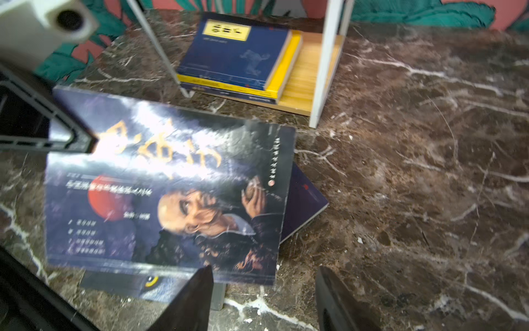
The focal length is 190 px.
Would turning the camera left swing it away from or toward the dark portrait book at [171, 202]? Toward.
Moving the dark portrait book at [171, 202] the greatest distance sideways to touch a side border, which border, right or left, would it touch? Right.
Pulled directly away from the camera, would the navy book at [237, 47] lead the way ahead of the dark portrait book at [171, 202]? Yes.
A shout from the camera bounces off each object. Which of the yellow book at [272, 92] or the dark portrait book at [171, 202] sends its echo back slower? The yellow book.
